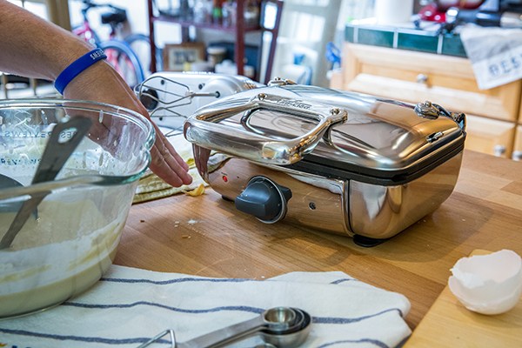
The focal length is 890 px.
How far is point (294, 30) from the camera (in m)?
3.053
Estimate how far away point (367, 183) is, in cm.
92.3
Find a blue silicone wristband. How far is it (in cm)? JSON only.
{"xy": [77, 68], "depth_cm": 103.6}
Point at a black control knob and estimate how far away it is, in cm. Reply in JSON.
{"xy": [264, 199], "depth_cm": 98.8}
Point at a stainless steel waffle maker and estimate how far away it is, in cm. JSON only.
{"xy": [327, 156], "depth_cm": 94.0}
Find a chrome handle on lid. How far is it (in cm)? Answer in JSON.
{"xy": [254, 140], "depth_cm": 90.2}
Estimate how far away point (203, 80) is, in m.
1.192
